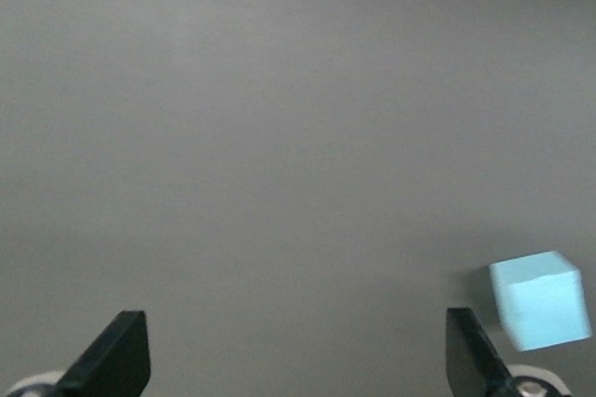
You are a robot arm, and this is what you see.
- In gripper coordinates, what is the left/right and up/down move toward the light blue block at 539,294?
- The alignment correction needed for the light blue block at 539,294 in the gripper frame is 18.8 cm to the right and 8.6 cm down.
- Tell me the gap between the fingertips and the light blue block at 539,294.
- Around 33.6 cm to the light blue block at 539,294.
